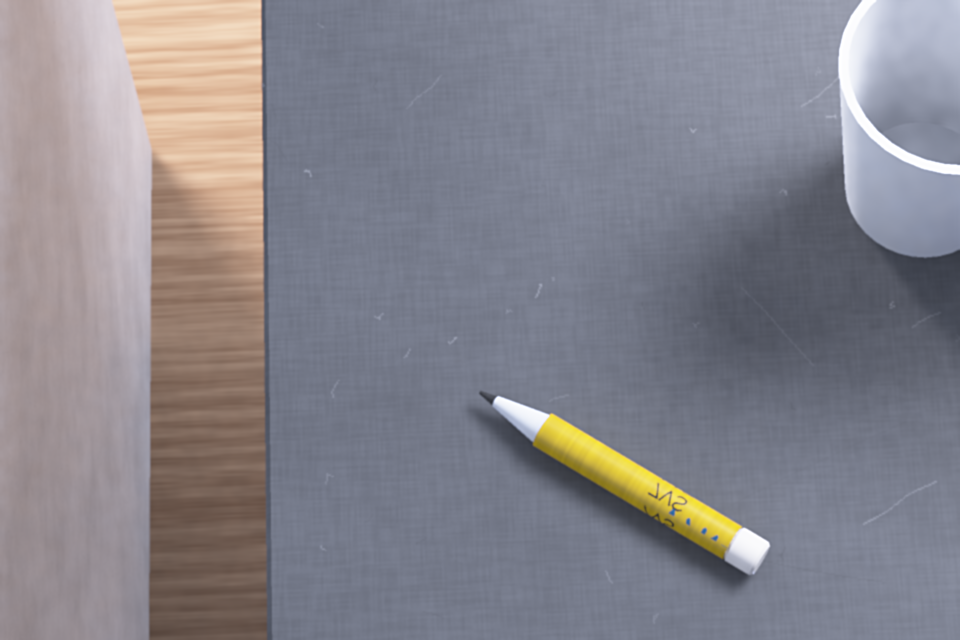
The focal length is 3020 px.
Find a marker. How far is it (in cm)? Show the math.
Position in the image: (636, 485)
Endpoints: (479, 392), (762, 560)
Size in pixels = sqrt((762 - 479)^2 + (560 - 392)^2) = 329 px
True size: about 12.1 cm
Distance from the camera = focal length * true size / size in pixels = 3020 * 12.1 / 329 = 111.1 cm
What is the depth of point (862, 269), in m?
1.135
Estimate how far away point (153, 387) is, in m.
2.035
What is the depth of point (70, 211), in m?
1.663
